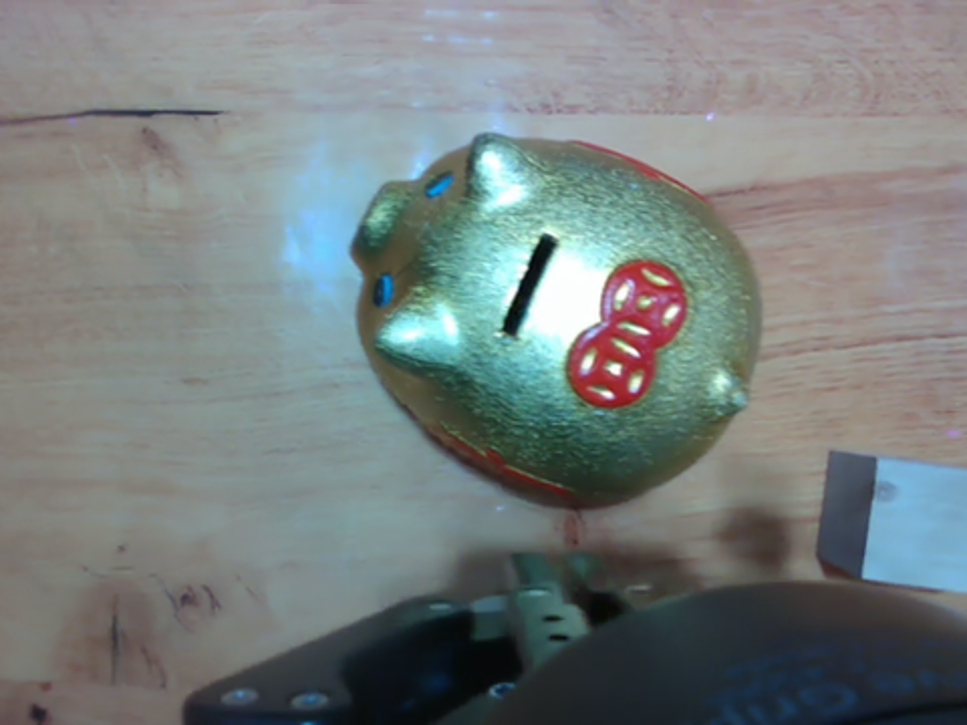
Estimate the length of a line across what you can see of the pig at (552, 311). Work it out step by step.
Physical span ~ 15.3 cm
Edge pixels: (370, 207), (734, 414)
Span in pixels = sqrt((734 - 370)**2 + (414 - 207)**2) = 419 px
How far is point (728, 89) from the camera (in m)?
0.418
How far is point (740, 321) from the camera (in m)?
0.314
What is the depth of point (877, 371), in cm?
41.3
